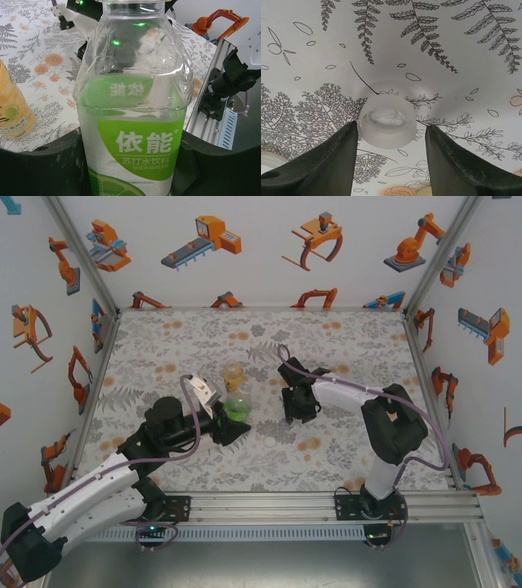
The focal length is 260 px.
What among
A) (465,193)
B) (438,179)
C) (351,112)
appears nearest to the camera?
(465,193)

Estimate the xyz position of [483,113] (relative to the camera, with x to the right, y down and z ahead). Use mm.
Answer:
(53, 9, 146)

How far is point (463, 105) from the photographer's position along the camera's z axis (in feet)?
0.470

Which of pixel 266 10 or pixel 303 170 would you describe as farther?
pixel 266 10

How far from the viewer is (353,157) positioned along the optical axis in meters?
0.133

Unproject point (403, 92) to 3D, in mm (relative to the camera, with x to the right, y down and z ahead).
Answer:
(6, -3, 142)

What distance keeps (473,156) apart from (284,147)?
0.436 feet

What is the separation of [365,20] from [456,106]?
0.225 feet

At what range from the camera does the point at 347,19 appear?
0.119 meters

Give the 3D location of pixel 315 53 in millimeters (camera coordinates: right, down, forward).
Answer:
(-39, -23, 131)

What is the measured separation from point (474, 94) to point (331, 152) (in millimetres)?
82

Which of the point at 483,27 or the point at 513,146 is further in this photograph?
the point at 513,146

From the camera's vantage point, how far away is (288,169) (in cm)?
8.0

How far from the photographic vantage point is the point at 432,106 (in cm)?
14.6

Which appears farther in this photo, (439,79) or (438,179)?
(439,79)

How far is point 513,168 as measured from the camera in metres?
0.173

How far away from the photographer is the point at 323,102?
0.150 m

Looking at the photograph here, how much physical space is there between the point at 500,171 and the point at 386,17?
7.9 centimetres

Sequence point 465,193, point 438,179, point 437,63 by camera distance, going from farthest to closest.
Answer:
point 437,63 > point 438,179 > point 465,193

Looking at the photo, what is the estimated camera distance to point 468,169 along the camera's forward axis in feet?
0.265

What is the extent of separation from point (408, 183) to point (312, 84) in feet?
0.337

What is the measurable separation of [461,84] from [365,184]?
0.109 metres

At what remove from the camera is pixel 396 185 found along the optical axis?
0.634 ft
